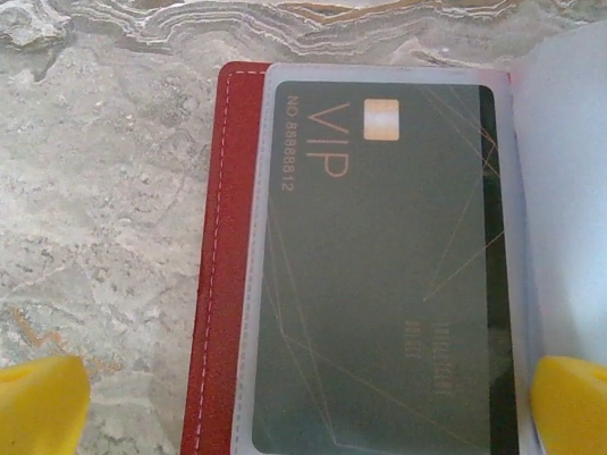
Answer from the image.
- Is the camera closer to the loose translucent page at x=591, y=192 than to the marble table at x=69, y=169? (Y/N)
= Y
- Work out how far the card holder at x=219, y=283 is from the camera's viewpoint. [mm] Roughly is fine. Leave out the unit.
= 107
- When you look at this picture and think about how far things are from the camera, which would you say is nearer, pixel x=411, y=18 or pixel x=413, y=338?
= pixel x=413, y=338
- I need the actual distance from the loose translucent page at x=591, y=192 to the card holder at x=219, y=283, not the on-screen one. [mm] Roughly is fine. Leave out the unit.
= 89
